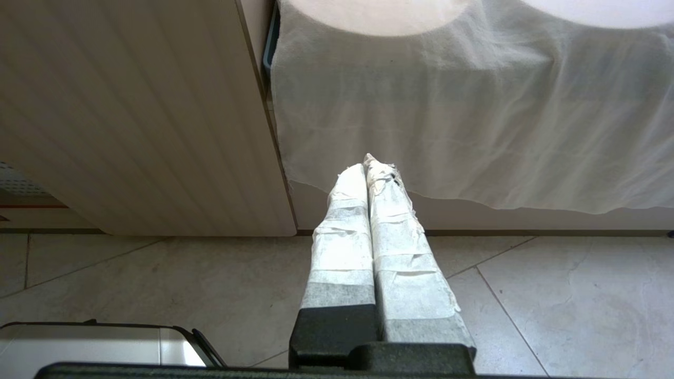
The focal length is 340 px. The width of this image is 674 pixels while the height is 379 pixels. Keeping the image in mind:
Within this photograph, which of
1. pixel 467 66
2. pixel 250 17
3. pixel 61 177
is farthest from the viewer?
pixel 61 177

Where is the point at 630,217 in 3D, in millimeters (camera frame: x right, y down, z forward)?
(575, 49, 652)

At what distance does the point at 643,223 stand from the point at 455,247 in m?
0.379

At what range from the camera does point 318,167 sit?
0.497 meters

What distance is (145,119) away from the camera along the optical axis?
41.3 cm

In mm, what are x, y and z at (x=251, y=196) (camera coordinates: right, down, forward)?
(-146, 7, 570)

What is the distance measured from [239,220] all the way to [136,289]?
28.1 cm

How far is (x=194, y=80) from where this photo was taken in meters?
0.362

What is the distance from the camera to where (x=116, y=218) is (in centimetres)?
64.7

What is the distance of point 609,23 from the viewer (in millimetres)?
356

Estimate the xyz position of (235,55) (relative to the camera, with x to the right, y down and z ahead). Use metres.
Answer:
(-0.104, -0.138, 0.337)

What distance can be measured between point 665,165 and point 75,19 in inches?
29.34

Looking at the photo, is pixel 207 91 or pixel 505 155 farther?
pixel 505 155

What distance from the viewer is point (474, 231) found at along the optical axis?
0.724 metres

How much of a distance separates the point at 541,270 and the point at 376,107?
553mm

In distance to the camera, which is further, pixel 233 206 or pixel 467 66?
pixel 233 206

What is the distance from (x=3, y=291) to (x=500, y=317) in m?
1.027

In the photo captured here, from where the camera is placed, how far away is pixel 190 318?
2.190 feet

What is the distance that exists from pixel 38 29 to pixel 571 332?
2.956ft

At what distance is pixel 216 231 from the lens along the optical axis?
695 millimetres

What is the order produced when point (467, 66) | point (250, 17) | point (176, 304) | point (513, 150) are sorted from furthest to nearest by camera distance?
1. point (176, 304)
2. point (513, 150)
3. point (467, 66)
4. point (250, 17)

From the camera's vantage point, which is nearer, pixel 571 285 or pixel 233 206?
pixel 233 206

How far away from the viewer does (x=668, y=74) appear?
371 millimetres
